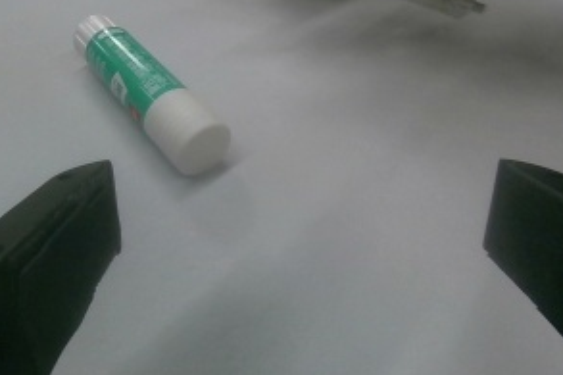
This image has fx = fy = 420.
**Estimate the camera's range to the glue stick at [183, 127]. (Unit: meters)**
That's 0.159 meters.

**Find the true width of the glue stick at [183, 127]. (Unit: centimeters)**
My estimate is 2.2 centimeters.

